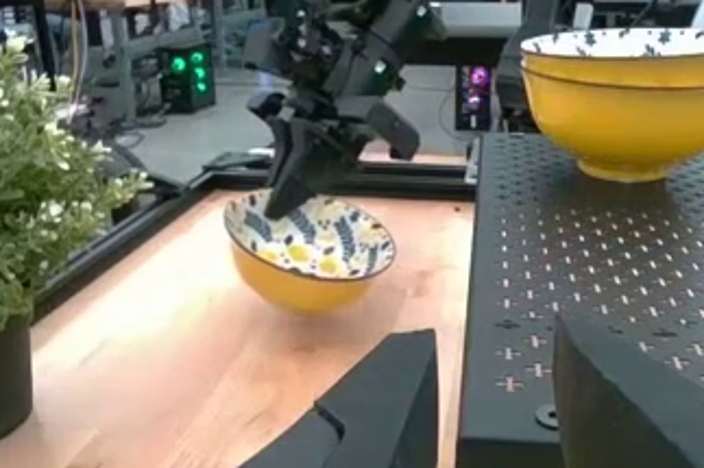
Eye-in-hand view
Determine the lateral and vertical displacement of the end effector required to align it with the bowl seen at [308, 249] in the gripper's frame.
9.8 centimetres to the left / 15.0 centimetres down
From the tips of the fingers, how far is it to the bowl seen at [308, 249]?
43.5 centimetres
